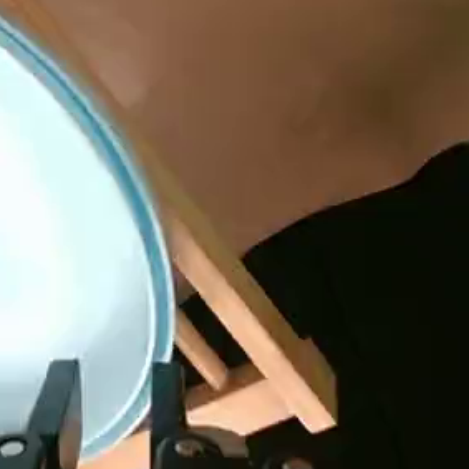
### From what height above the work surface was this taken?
about 31.5 centimetres

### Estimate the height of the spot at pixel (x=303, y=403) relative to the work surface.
about 27.0 centimetres

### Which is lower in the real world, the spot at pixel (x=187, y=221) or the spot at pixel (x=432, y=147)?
the spot at pixel (x=432, y=147)

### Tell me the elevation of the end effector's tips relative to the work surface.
about 26.8 centimetres

